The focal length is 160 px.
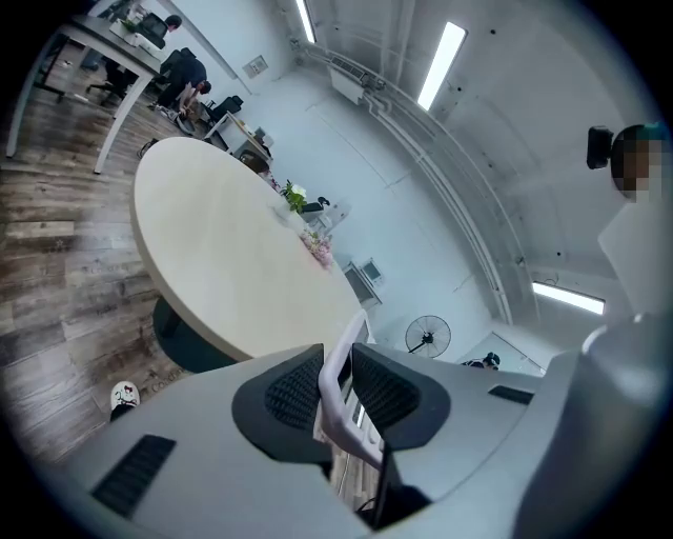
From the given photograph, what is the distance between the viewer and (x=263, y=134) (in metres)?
2.67

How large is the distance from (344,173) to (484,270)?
138.27 inches

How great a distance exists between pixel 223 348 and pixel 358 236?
302.8 cm

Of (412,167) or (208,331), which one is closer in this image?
(208,331)

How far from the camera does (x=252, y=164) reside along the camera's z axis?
2.26 meters

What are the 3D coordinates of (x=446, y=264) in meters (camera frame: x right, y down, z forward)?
(2.295, -0.080, 2.933)

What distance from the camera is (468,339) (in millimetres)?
3076

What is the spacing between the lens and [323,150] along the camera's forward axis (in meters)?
2.89

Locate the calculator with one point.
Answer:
(344, 353)

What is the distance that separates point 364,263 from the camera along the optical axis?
8.552 ft

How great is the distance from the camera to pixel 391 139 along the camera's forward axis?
2707 millimetres

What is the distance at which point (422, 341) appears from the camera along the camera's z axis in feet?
8.52

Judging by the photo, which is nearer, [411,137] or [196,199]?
[196,199]

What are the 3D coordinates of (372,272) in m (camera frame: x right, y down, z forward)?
(0.619, 0.060, 2.653)

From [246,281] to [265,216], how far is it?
13.37 inches

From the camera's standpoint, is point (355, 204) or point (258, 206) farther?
point (355, 204)

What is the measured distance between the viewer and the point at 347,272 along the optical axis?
2.88 metres

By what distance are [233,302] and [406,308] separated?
3438 mm
